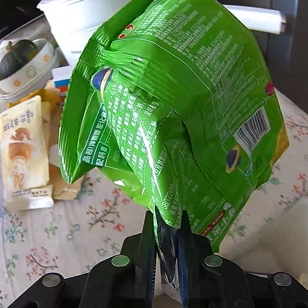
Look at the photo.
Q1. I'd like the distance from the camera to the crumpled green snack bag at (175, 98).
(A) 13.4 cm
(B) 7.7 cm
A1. B

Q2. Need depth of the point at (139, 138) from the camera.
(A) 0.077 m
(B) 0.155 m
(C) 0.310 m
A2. A

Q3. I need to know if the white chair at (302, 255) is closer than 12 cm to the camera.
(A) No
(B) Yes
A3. A

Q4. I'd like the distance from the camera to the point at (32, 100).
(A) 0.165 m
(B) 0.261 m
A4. B

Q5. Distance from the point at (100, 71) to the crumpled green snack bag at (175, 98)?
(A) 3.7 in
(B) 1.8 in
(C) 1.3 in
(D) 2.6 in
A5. C

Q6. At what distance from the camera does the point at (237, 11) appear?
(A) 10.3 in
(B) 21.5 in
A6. A

